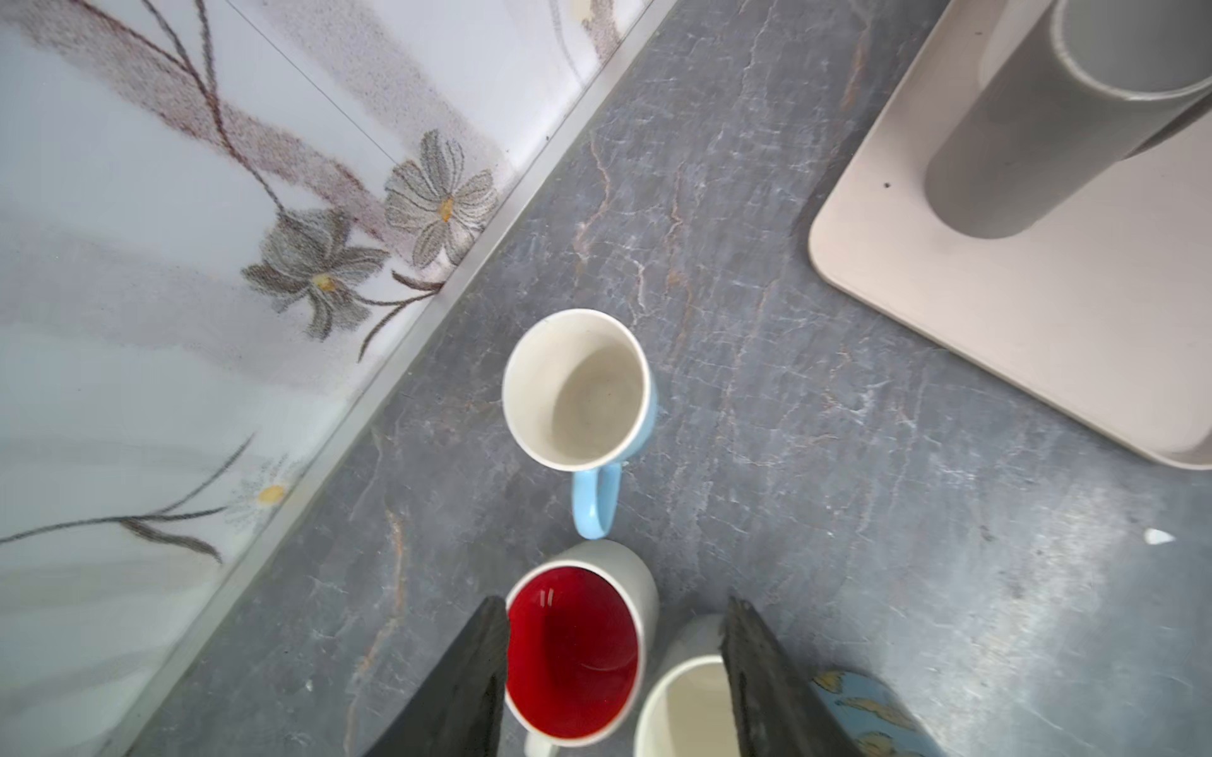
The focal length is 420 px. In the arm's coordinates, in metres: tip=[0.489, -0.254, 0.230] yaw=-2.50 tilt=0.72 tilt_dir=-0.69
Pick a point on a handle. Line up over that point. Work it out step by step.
Handle: at (595, 484)
Going straight down, the gripper lands at: (680, 521)
Error right in the image ≈ -0.039 m
Error up in the image ≈ 0.025 m
Image right, in the arm's axes = (cos(yaw), sin(yaw)) = (cos(-2.50), sin(-2.50)) = (-0.801, -0.598)
Image up, in the arm's axes = (-sin(yaw), cos(yaw)) = (0.598, -0.801)
Move = error right × image right + error up × image up = -0.039 × (-0.801, -0.598) + 0.025 × (0.598, -0.801) = (0.046, 0.003) m
Target = tip + move = (0.489, -0.254) + (0.046, 0.003) = (0.535, -0.251) m
Distance to move = √(0.046² + 0.003²) = 0.046 m
Already lined up (within 0.02 m)? 0.046 ≥ 0.02, so no
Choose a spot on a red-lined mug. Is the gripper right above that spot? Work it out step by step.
Red-lined mug: at (574, 703)
Going straight down, the gripper lands at: (680, 521)
Error right in the image ≈ -0.061 m
Error up in the image ≈ -0.090 m
Image right, in the arm's axes = (cos(yaw), sin(yaw)) = (cos(-2.50), sin(-2.50)) = (-0.801, -0.598)
Image up, in the arm's axes = (-sin(yaw), cos(yaw)) = (0.598, -0.801)
Move = error right × image right + error up × image up = -0.061 × (-0.801, -0.598) + (-0.090) × (0.598, -0.801) = (-0.005, 0.109) m
Target = tip + move = (0.489, -0.254) + (-0.005, 0.109) = (0.484, -0.145) m
Distance to move = √((-0.005)² + 0.109²) = 0.109 m
Lined up (within 0.02 m)? 0.109 ≥ 0.02, so no
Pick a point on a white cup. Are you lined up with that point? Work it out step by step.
White cup: at (688, 727)
Going straight down, the gripper lands at: (680, 521)
Error right in the image ≈ 0.005 m
Error up in the image ≈ -0.084 m
Image right, in the arm's axes = (cos(yaw), sin(yaw)) = (cos(-2.50), sin(-2.50)) = (-0.801, -0.598)
Image up, in the arm's axes = (-sin(yaw), cos(yaw)) = (0.598, -0.801)
Move = error right × image right + error up × image up = 0.005 × (-0.801, -0.598) + (-0.084) × (0.598, -0.801) = (-0.054, 0.064) m
Target = tip + move = (0.489, -0.254) + (-0.054, 0.064) = (0.435, -0.190) m
Distance to move = √((-0.054)² + 0.064²) = 0.084 m
Lined up (within 0.02 m)? 0.084 ≥ 0.02, so no
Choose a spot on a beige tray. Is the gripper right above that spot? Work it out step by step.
Beige tray: at (1075, 306)
Going straight down, the gripper lands at: (680, 521)
Error right in the image ≈ 0.265 m
Error up in the image ≈ 0.129 m
Image right, in the arm's axes = (cos(yaw), sin(yaw)) = (cos(-2.50), sin(-2.50)) = (-0.801, -0.598)
Image up, in the arm's axes = (-sin(yaw), cos(yaw)) = (0.598, -0.801)
Move = error right × image right + error up × image up = 0.265 × (-0.801, -0.598) + 0.129 × (0.598, -0.801) = (-0.135, -0.262) m
Target = tip + move = (0.489, -0.254) + (-0.135, -0.262) = (0.354, -0.516) m
Distance to move = √((-0.135)² + (-0.262)²) = 0.295 m
Lined up (within 0.02 m)? 0.295 ≥ 0.02, so no
